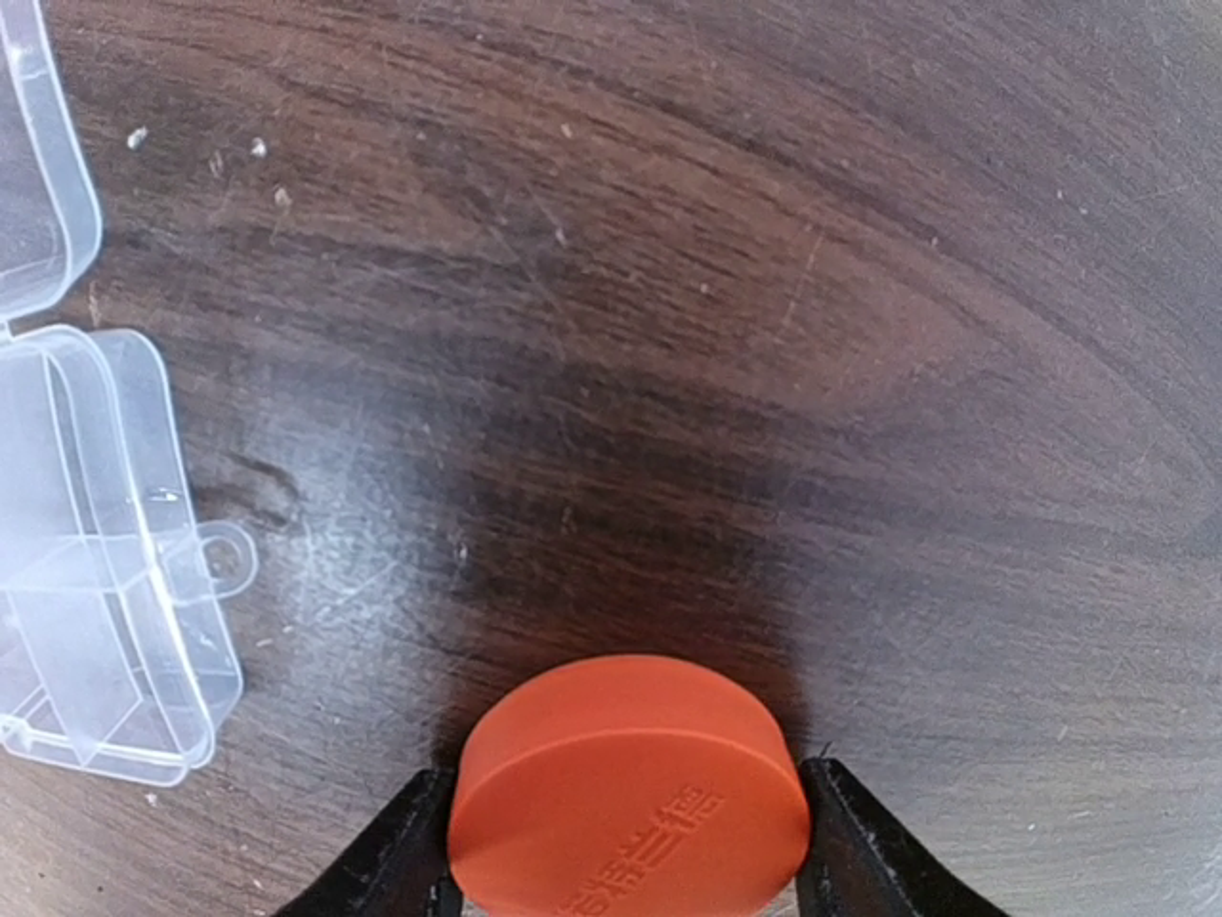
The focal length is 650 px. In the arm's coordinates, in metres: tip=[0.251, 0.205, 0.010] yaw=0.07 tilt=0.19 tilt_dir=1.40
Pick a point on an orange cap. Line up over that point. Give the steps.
Orange cap: at (631, 788)
Going straight down, the gripper lands at: (631, 800)
Gap right in the image ≈ 0.000 m
Gap up in the image ≈ 0.016 m
Image right, in the arm's axes = (cos(yaw), sin(yaw)) = (cos(0.07), sin(0.07)) = (0.998, 0.070)
Image up, in the arm's axes = (-sin(yaw), cos(yaw)) = (-0.070, 0.998)
Move = gap right × image right + gap up × image up = 0.000 × (0.998, 0.070) + 0.016 × (-0.070, 0.998) = (-0.001, 0.016) m
New position = tip + move = (0.251, 0.205) + (-0.001, 0.016) = (0.250, 0.221) m
Length of the move = √((-0.001)² + 0.016²) = 0.016 m
Lined up before the move (within 0.02 m)? 0.016 < 0.02, so yes
